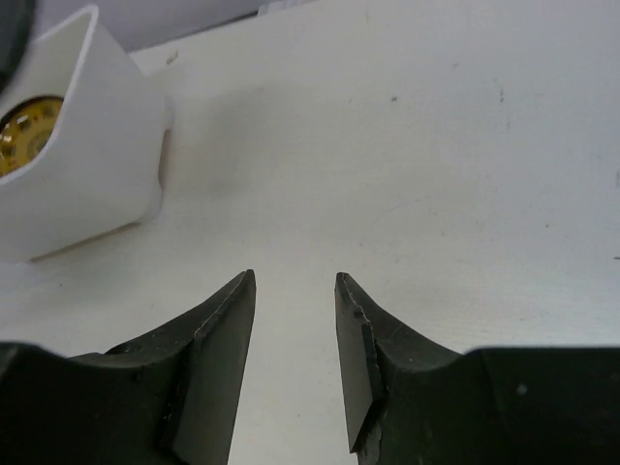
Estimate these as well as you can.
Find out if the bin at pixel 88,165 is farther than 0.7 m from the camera No.
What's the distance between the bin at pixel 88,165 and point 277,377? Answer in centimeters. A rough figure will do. 31 cm.
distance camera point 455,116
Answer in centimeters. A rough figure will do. 39 cm.
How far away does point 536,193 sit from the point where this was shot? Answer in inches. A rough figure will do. 13 in.
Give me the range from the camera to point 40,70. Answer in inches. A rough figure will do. 22 in.
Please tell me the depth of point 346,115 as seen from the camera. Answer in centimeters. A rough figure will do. 45 cm.
